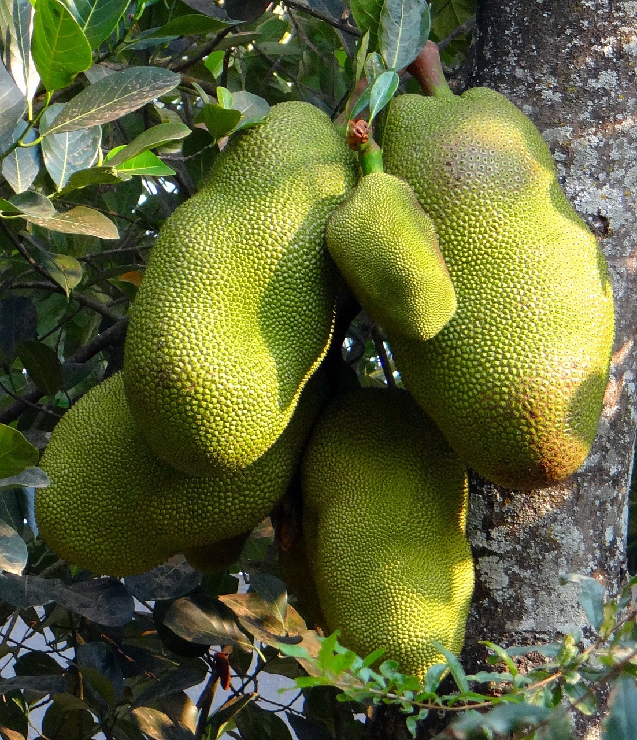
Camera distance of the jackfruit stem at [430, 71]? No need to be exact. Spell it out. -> One hundred forty-one centimetres
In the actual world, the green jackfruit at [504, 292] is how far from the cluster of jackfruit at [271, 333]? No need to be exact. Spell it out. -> Twenty-four centimetres
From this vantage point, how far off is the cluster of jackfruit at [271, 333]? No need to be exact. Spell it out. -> One hundred twenty-eight centimetres
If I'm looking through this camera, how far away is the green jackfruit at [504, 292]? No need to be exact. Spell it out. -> One hundred twenty-four centimetres
